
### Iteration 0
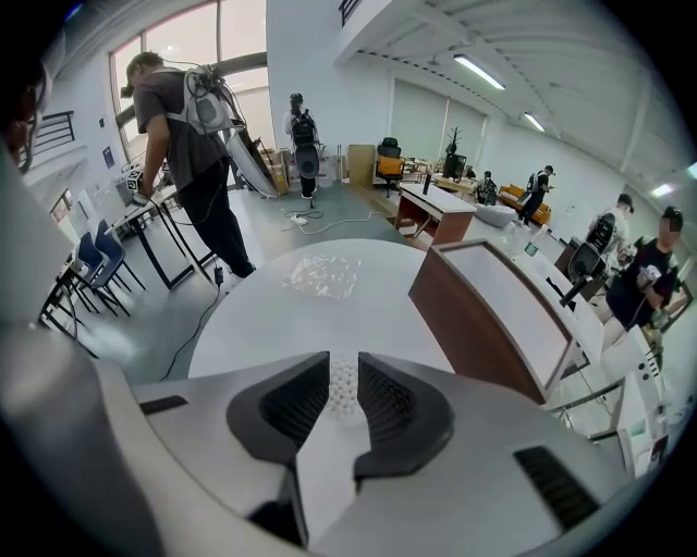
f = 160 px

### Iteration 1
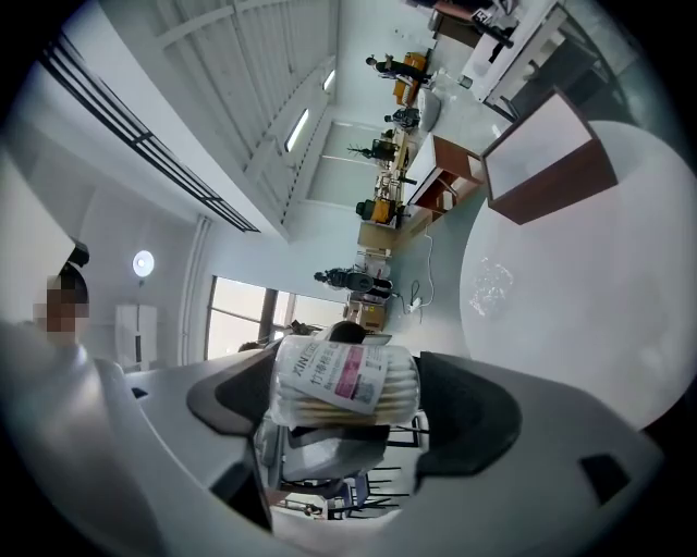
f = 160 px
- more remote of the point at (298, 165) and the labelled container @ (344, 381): point at (298, 165)
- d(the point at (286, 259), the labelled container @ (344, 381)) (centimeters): 411.6
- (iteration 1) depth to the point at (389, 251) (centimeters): 392.4
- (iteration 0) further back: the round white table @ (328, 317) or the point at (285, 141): point at (285, 141)
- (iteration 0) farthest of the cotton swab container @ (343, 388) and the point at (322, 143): point at (322, 143)
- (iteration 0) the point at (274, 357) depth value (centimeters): 18.6
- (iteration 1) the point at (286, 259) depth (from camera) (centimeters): 390.8
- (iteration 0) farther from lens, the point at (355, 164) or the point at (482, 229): point at (355, 164)
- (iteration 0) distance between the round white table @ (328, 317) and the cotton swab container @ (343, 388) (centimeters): 9.8
